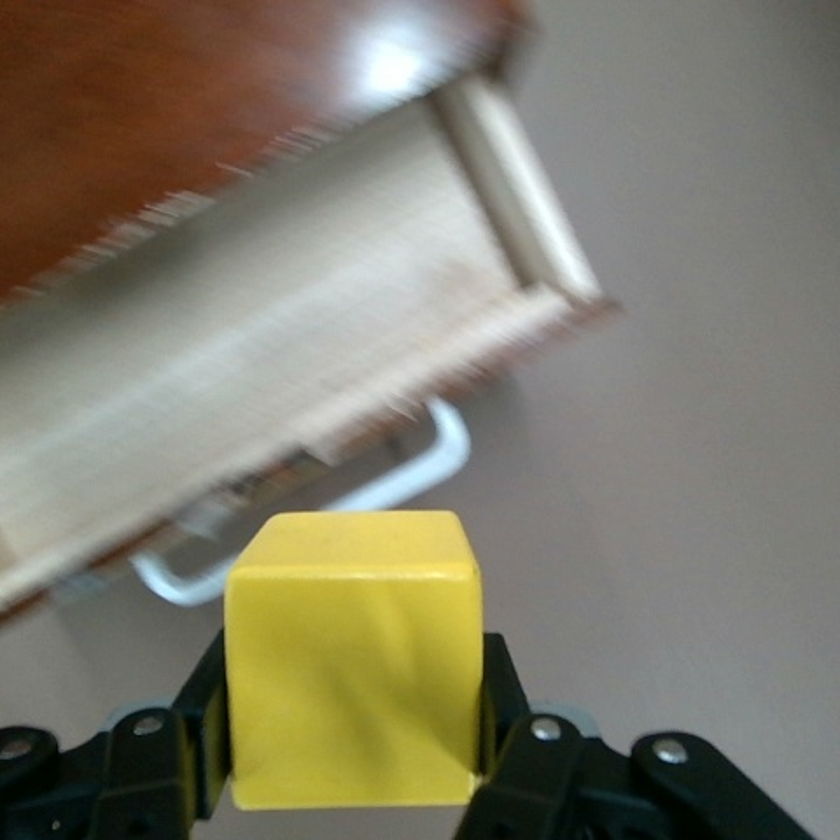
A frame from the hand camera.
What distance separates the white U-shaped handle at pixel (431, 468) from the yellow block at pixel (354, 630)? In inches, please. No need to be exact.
Approx. 8 in
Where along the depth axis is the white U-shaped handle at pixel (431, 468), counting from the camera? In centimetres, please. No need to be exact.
Approx. 32 cm
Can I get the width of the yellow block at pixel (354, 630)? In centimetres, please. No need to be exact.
Approx. 5 cm
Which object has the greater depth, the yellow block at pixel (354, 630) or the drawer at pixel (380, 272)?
The drawer
